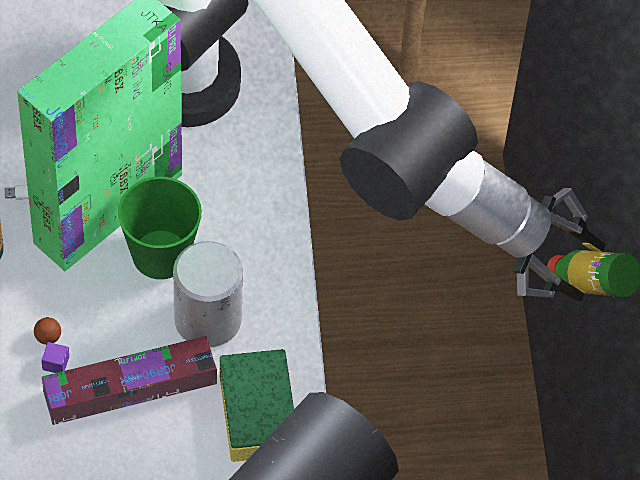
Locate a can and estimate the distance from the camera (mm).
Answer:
(208, 292), 2750 mm

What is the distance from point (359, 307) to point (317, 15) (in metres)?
1.206

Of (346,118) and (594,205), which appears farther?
(594,205)

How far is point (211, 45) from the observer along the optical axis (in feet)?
9.487

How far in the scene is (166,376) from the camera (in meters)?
2.782

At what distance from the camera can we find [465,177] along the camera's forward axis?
8.432ft

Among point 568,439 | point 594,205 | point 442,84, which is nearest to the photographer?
point 594,205

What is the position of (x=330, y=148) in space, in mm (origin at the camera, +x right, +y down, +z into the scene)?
(15, -135, 3855)

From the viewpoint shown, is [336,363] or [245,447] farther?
[336,363]

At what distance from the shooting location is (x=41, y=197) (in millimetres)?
2786

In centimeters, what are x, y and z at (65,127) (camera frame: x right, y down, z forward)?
(-25.9, -11.4, 265.6)

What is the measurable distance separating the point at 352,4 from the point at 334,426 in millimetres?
1885

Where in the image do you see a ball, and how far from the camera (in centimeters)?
[47, 330], 281.2 centimeters

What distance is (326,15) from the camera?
100.69 inches

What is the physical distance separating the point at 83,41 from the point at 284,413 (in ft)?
1.463

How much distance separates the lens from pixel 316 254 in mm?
3760

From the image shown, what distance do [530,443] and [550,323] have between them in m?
0.204

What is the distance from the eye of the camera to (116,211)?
2882 millimetres

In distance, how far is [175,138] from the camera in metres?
2.875
